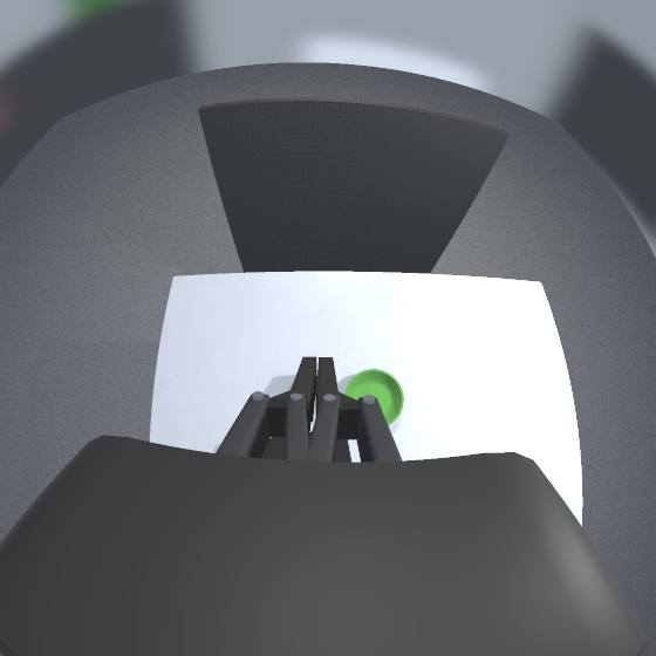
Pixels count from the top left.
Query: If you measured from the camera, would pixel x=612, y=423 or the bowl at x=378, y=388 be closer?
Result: It looks like the bowl at x=378, y=388 is nearer.
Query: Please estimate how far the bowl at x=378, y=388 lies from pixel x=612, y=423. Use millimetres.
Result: Best guess: 2007 millimeters.
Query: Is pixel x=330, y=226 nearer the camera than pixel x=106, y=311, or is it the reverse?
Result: That would be pixel x=330, y=226.
